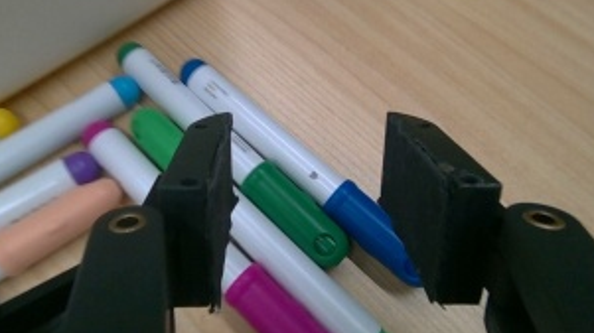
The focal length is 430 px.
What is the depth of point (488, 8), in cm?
23.7
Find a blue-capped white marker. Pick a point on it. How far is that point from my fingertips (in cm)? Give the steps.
Where the fingertips would meet: at (305, 141), depth ~ 11.2 cm
Blue-capped white marker: at (350, 205), depth ~ 16.1 cm
Ahead = object depth - fingertip depth = 16.1 - 11.2 = 4.9 cm
Right of the fingertips ~ 2.1 cm
Down from the fingertips ~ 2.7 cm
Straight-line distance = sqrt(ahead**2 + right**2 + down**2) = sqrt(4.9**2 + 2.1**2 + 2.7**2) = 6.0 cm
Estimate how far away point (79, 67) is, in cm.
20.6
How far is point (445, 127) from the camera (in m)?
0.199
